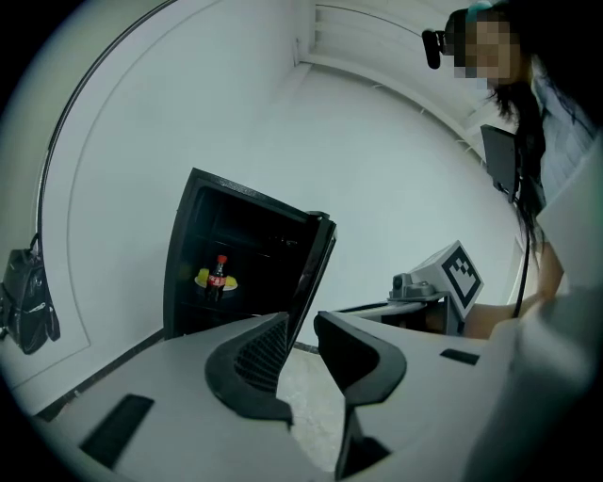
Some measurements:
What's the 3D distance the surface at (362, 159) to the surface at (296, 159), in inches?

19.0 inches

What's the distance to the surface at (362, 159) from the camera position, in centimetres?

91.3 centimetres

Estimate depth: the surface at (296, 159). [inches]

35.0 inches

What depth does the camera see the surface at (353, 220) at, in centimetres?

93.4 centimetres

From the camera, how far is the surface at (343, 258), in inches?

37.4 inches

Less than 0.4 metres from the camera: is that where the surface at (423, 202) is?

nope

